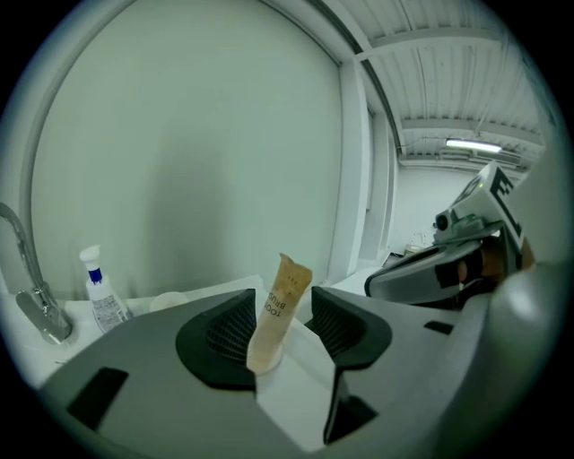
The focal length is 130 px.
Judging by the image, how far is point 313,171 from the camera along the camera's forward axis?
0.709 m

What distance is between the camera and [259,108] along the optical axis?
0.433 meters

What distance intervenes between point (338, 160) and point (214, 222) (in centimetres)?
90.6

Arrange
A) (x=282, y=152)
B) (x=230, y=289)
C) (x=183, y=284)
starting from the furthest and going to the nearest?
1. (x=282, y=152)
2. (x=183, y=284)
3. (x=230, y=289)

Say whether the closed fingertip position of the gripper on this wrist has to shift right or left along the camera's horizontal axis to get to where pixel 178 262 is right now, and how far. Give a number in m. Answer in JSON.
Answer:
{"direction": "left", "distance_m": 0.340}

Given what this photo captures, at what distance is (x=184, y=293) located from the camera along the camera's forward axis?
9.85 inches

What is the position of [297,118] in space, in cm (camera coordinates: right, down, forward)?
(5.4, -54.8, 56.9)

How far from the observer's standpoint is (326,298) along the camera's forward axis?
0.076 m

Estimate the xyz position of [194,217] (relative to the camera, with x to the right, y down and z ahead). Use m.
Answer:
(-0.281, -0.032, 0.364)

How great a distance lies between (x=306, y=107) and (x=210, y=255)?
0.862 meters

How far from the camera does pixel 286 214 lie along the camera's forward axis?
62.1 cm

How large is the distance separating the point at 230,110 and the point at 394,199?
2.751m

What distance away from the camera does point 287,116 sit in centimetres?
52.7

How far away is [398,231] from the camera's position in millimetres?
2998

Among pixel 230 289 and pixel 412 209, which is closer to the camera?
pixel 230 289

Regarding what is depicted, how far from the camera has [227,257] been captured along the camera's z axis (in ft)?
1.495

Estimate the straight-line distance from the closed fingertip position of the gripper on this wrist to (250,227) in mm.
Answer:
425

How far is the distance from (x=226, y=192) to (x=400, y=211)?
408.8 centimetres

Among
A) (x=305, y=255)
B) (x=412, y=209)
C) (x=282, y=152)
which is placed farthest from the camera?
(x=412, y=209)

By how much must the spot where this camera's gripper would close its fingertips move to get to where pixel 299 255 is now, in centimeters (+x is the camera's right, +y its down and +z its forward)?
(6.1, 9.7, 62.4)

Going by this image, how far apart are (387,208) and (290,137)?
7.291 feet

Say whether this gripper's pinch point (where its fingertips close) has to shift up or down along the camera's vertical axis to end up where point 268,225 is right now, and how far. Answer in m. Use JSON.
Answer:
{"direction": "up", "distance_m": 0.064}

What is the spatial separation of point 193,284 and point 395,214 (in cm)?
419.8

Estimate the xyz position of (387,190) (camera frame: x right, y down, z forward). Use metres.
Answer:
(1.267, -0.473, 1.447)

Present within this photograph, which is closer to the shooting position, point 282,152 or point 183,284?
point 183,284

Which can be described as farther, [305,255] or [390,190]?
[390,190]

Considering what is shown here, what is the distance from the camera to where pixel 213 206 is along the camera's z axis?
1.316 ft
